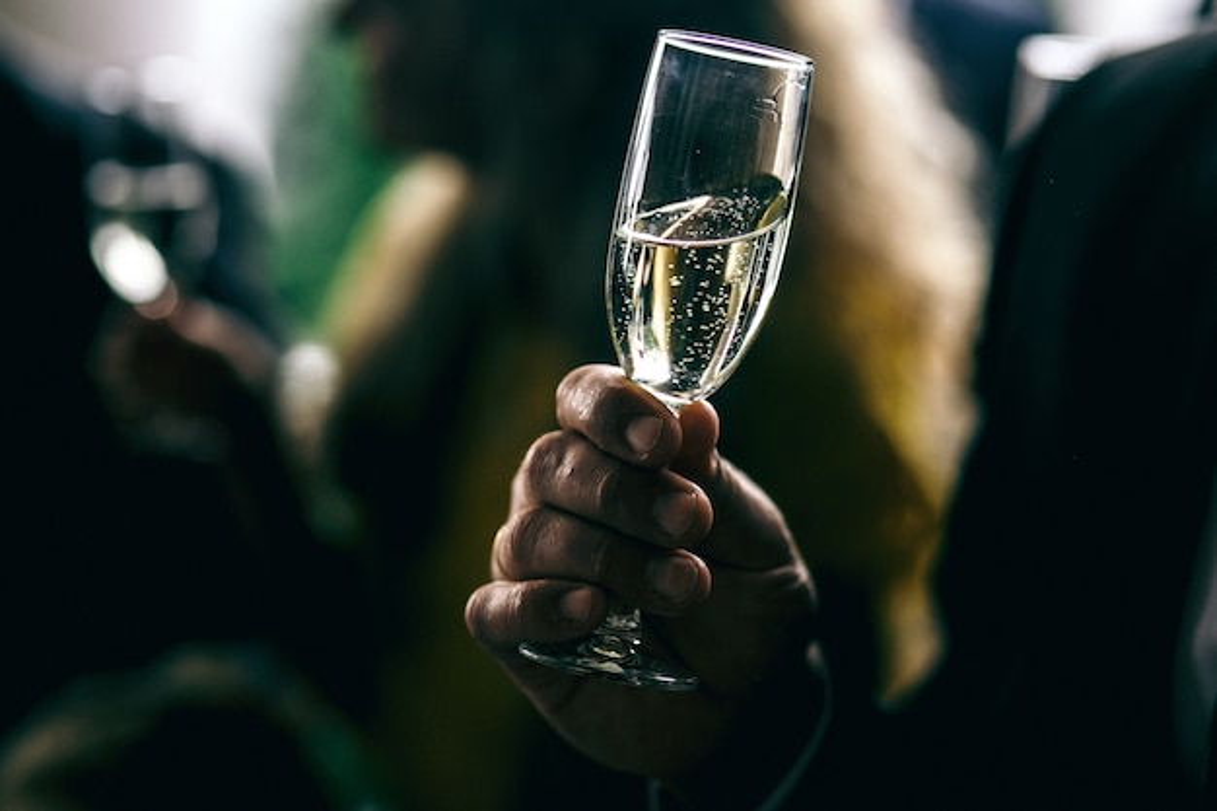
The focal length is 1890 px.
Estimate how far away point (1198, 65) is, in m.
0.70
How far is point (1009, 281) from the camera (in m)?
0.78
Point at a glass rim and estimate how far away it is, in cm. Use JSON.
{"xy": [735, 49], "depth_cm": 58.9}
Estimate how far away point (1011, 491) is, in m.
0.73
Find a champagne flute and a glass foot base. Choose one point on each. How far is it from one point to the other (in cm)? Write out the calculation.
Champagne flute: pixel (695, 257), depth ≈ 57.5 cm
Glass foot base: pixel (609, 666), depth ≈ 59.1 cm
Difference across the image ≈ 12.9 cm
Depth difference = 59.1 - 57.5 = 1.6 cm
Total distance = √(difference across the image² + depth difference²) = √(12.9² + 1.6²) = 13.0 cm
